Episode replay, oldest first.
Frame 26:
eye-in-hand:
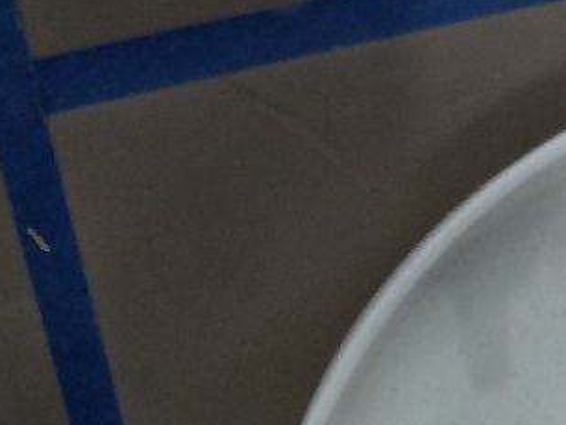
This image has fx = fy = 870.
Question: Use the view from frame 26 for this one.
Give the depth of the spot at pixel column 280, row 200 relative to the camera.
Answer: ~175 mm

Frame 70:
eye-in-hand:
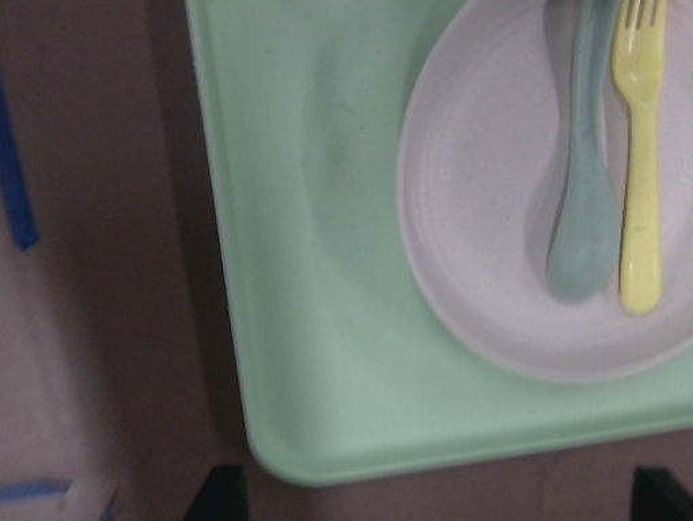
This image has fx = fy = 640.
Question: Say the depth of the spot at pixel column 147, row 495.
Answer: ~298 mm

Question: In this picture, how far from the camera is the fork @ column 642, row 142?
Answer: ~292 mm

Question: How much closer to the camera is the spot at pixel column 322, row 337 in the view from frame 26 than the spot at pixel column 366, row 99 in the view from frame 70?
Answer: 84 mm

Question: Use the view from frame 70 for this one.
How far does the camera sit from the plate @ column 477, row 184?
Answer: ~288 mm

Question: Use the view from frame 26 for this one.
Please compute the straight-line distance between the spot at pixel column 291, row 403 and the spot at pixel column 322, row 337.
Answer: ~16 mm

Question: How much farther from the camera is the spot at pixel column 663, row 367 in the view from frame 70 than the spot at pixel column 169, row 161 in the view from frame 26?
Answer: 170 mm

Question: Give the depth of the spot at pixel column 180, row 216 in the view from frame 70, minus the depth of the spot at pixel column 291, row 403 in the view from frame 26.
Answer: 86 mm

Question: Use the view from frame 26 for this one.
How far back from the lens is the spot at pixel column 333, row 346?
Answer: ~186 mm

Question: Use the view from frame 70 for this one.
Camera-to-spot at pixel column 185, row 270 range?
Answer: ~278 mm

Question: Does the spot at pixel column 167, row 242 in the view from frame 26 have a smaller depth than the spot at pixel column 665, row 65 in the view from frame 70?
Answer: Yes

